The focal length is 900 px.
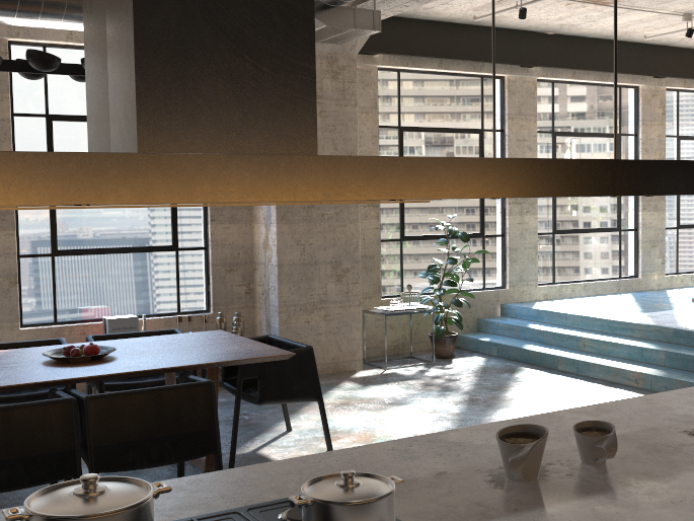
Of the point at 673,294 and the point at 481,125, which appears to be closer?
the point at 481,125

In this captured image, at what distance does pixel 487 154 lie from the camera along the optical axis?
10.6 metres

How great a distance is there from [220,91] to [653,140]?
10977mm

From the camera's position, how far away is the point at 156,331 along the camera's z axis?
697 centimetres

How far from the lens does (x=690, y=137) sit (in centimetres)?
1221

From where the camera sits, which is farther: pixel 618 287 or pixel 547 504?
pixel 618 287

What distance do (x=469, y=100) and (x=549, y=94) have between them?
123 centimetres

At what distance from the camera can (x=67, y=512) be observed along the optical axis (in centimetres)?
181

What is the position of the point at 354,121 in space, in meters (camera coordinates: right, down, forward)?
(0.07, -1.39, 8.95)

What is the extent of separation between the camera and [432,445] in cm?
274

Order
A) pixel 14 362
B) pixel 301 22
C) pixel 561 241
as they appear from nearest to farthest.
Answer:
pixel 301 22 → pixel 14 362 → pixel 561 241

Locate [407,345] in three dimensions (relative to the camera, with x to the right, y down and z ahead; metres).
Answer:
(0.68, 0.95, 10.06)

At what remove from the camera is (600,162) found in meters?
2.17

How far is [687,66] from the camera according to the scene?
11.7 m

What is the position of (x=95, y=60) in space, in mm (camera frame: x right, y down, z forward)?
(-536, -428, 1945)

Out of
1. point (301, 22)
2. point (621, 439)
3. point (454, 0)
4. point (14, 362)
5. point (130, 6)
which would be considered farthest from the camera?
point (454, 0)

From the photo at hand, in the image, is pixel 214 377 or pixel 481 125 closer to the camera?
pixel 214 377

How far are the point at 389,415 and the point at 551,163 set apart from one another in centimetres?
526

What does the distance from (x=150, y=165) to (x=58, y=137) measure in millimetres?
7027

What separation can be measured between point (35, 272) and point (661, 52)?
8101mm

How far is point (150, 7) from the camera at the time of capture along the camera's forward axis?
170cm

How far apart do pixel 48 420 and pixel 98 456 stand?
31cm

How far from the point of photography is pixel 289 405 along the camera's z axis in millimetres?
7555
